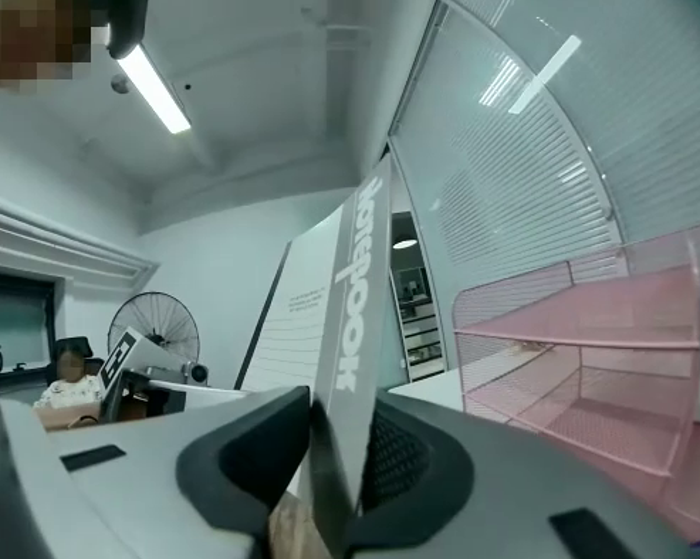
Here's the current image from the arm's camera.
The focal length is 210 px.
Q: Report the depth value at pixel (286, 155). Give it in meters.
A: About 2.252 meters.
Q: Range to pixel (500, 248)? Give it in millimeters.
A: About 791 millimeters.
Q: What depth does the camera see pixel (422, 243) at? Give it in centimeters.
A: About 139.3 centimeters.
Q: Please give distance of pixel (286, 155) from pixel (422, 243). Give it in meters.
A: About 1.926 meters.
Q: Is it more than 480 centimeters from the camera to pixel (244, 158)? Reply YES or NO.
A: NO.
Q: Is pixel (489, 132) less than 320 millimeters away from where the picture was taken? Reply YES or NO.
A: NO.
